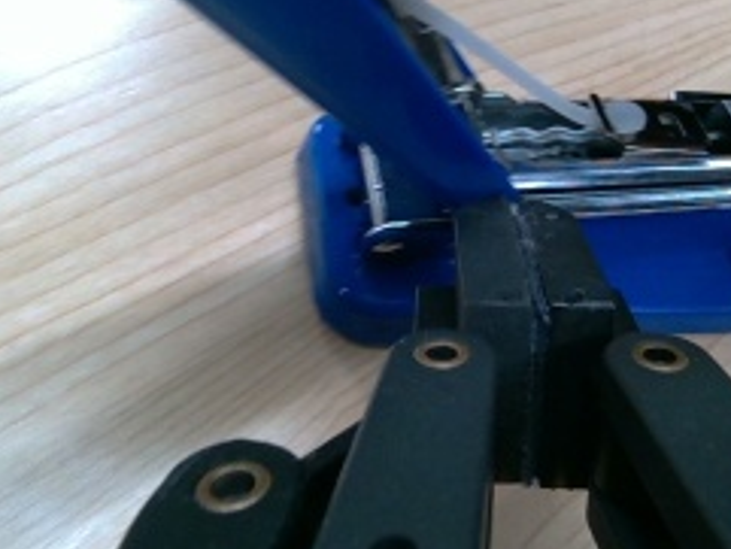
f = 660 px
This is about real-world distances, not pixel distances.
**Let me check the distance from pixel (x=313, y=219) to pixel (x=256, y=144).**
Roughly 2.8 cm in a straight line.

**What depth does the camera see pixel (x=174, y=283) at?**
Its depth is about 12.1 cm.

**depth of pixel (x=313, y=219)**
That's 12.2 cm.

**what is distance between pixel (x=301, y=229) and pixel (x=674, y=283)**
About 7.4 cm apart.

**Guess how far pixel (x=256, y=144) is from the lens.**
Approximately 14.0 cm.

**Looking at this photo, would you say pixel (x=301, y=229) is nearer to the camera than pixel (x=16, y=474)?**
No.

